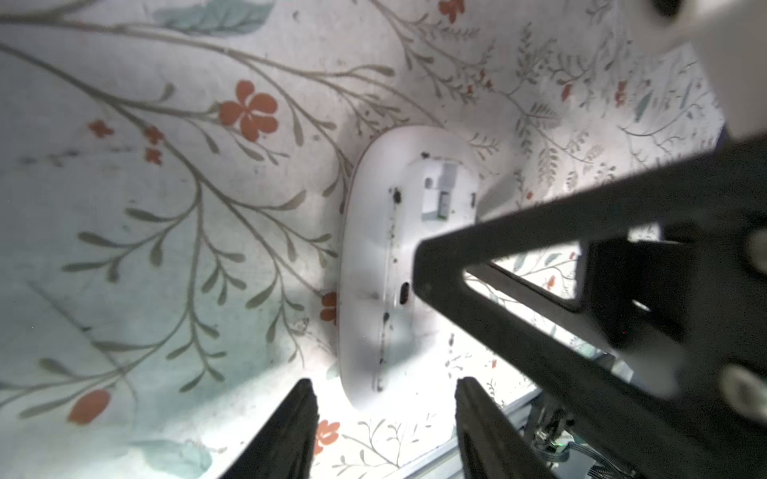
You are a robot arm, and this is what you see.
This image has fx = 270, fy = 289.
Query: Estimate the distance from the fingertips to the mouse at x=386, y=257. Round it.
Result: 2 inches
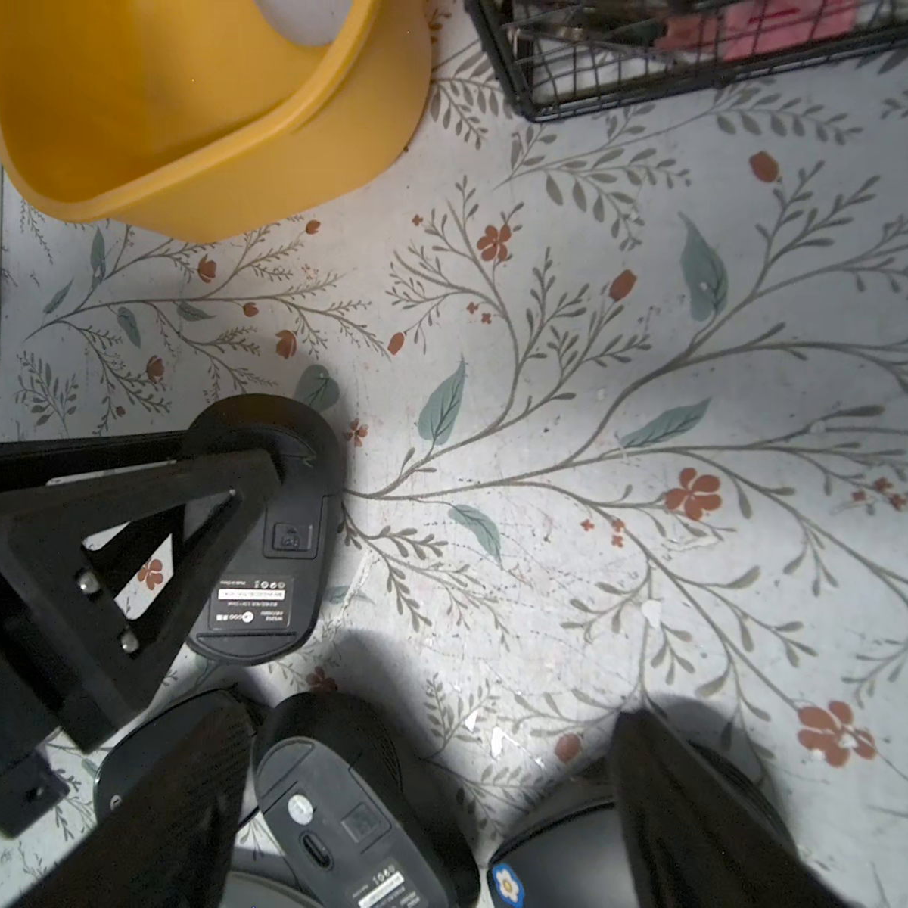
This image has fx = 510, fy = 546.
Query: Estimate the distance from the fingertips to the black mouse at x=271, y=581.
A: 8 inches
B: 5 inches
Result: B
